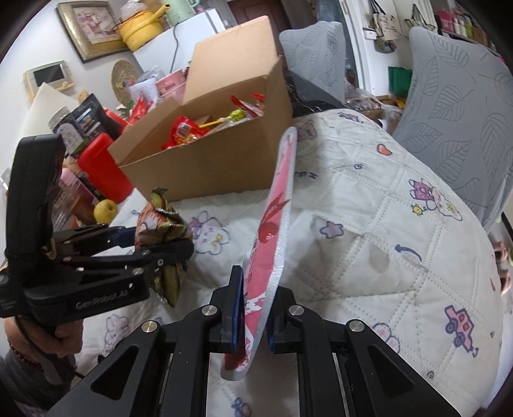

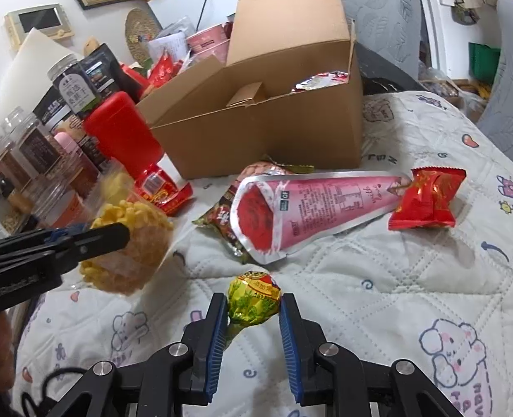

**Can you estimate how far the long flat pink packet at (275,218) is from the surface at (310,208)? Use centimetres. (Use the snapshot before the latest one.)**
I get 10.4 centimetres.

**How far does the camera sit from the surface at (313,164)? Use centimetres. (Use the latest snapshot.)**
The surface at (313,164) sits about 24.9 centimetres away.

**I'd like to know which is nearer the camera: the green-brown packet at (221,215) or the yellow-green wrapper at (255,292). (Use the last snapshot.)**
Pretty sure it's the yellow-green wrapper.

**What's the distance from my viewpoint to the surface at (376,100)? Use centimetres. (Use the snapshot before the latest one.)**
122.2 centimetres.

